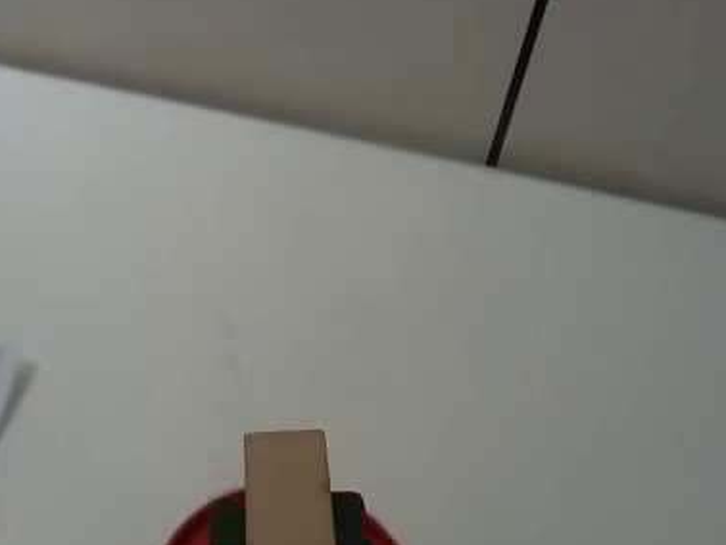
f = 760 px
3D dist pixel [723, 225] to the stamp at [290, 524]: 10.7 inches
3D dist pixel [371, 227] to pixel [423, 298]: 1.6 inches
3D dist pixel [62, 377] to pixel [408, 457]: 4.5 inches
